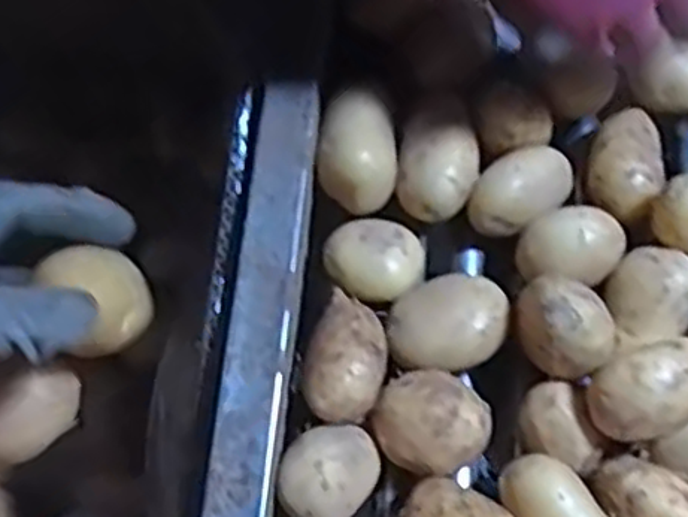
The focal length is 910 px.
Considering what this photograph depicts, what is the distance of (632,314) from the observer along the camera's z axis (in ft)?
1.410

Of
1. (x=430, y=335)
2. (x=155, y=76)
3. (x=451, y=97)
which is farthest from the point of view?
(x=155, y=76)

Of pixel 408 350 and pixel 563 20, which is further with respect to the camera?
pixel 408 350

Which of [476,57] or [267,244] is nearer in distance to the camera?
[267,244]

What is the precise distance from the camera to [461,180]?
444 millimetres

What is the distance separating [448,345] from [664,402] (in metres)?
0.095

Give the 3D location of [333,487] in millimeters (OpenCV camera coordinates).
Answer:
(-4, 96, 381)

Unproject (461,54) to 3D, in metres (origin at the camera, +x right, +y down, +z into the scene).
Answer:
(0.062, -0.107, 0.474)

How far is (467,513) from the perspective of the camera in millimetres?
379

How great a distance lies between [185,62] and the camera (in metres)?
0.706

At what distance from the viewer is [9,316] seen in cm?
31.5

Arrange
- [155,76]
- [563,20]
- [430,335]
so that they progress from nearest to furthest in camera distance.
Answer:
[563,20], [430,335], [155,76]

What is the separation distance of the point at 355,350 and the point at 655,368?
0.129m

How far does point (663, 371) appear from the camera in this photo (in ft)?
1.272

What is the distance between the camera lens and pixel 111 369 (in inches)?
24.98

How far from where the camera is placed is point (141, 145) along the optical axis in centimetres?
74.5

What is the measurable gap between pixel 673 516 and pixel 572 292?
0.338 ft

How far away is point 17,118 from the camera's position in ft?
2.287

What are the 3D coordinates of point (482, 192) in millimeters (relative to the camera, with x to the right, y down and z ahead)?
(68, -32, 442)

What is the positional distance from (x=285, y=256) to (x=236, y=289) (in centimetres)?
2.6

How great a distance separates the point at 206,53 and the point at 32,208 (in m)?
0.372

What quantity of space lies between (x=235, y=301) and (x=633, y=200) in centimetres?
20.4
